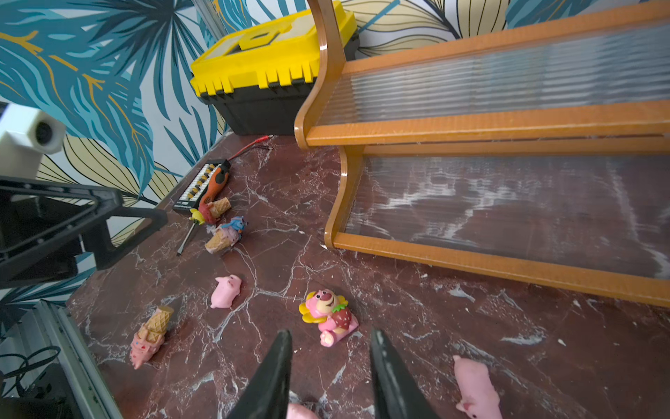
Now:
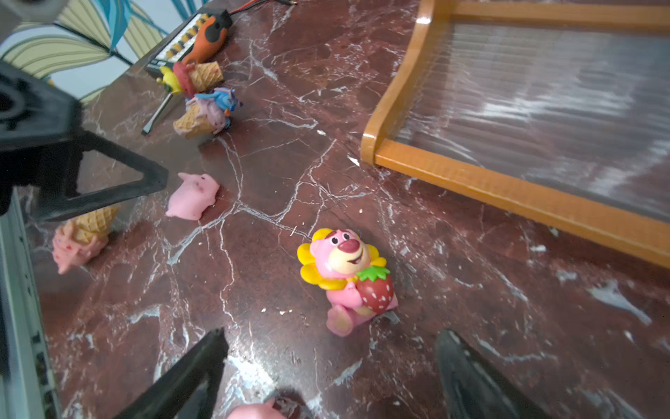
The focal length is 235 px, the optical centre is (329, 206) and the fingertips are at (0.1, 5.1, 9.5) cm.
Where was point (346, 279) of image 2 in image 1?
[327, 315]
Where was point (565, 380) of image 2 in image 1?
[443, 341]
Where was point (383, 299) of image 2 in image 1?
[345, 319]
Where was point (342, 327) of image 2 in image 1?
[329, 342]
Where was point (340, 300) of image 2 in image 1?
[325, 327]
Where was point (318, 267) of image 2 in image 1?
[311, 313]
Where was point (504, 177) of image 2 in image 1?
[397, 242]
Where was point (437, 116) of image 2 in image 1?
[365, 212]
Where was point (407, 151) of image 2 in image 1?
[349, 237]
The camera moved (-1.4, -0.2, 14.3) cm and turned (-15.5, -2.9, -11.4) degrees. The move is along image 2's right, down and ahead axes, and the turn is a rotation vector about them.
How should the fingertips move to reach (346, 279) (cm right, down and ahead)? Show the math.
Same point in image 1: (327, 315)
Lens distortion: small, but non-square pixels can throw off triangulation
Estimated depth ≈ 14.2 cm
Right of the camera ≈ 1.1 cm
Down from the camera ≈ 4.1 cm
From the fingertips = (right, down, depth) − fingertips = (1.1, 4.1, 14.2) − (0.1, 5.1, 9.5) = (1.0, -1.0, 4.7) cm
Would closing now pinch that exact spot? no
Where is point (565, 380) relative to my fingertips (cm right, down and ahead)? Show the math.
Same point in image 1: (443, 341)
Lens distortion: small
With the camera's turn undone = (443, 341) rotated by (15.5, 2.9, 11.4) degrees = (423, 287)
Shift in x = 423 − 565 = -142 px
Pixels from centre = 423 − 329 = 94 px
Depth = (focal length × move right − pixels from centre × move ahead) / shift = (235 × (-1.4) − 94 × 14.3) / (-142) = (-329 − 1344.2) / (-142) = -1673.2 / (-142) = 11.8 cm
Right of the camera ≈ 11.9 cm
Down from the camera ≈ 8.2 cm
From the fingertips = (right, down, depth) − fingertips = (11.9, 8.2, 11.8) − (0.1, 5.1, 9.5) = (11.8, 3.1, 2.3) cm
Would closing now pinch that exact spot? no
